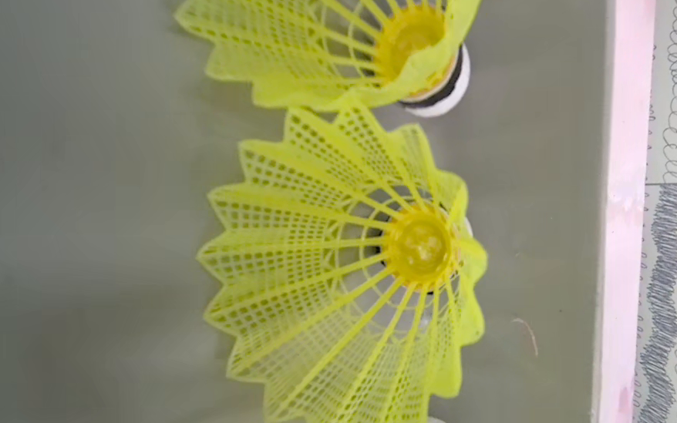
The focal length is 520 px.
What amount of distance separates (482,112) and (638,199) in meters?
0.318

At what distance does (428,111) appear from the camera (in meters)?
0.157

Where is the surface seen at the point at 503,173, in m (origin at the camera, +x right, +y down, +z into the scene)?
(0.053, -0.011, 0.162)

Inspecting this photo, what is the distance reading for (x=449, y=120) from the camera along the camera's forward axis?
0.170m

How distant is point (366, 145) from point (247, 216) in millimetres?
30

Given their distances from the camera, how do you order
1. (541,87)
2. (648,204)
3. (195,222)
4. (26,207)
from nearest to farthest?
(26,207) → (195,222) → (541,87) → (648,204)

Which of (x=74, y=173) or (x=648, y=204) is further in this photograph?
(x=648, y=204)

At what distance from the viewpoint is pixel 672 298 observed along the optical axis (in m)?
0.473

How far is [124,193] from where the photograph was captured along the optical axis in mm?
110

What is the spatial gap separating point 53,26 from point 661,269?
54.2 centimetres

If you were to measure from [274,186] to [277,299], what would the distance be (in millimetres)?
24

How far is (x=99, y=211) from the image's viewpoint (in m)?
0.106

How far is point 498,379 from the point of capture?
0.162 m

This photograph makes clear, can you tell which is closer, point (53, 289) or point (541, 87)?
point (53, 289)

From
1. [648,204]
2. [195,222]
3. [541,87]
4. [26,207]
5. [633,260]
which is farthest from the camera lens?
[648,204]

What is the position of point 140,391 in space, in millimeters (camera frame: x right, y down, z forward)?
(-38, 34, 110)

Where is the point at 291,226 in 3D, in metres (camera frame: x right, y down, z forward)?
(-0.010, 0.004, 0.127)

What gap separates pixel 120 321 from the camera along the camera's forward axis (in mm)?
108

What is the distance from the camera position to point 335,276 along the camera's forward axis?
13.2 centimetres

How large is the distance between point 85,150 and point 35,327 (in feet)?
0.097

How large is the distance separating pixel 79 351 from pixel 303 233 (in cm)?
5.0

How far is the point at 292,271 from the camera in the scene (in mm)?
128

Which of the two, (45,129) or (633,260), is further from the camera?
(633,260)
